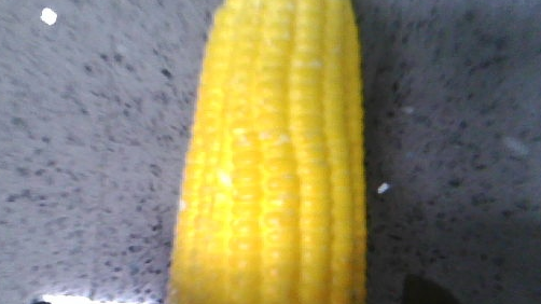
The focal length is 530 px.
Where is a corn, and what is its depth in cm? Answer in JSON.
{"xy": [266, 235], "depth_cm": 11.8}
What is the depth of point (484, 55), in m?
0.155
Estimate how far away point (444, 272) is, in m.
0.153
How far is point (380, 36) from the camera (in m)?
0.161
